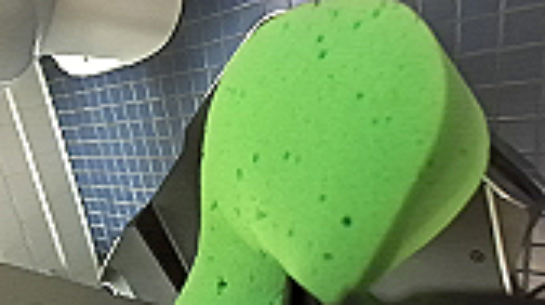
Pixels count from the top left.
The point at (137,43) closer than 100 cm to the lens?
Yes.

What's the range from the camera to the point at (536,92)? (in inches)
16.1 in.

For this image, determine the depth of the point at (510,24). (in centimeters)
40.3 cm.

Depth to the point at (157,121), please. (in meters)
0.758 m.

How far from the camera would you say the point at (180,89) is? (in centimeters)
69.1 cm.

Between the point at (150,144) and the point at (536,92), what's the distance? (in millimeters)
815 mm.

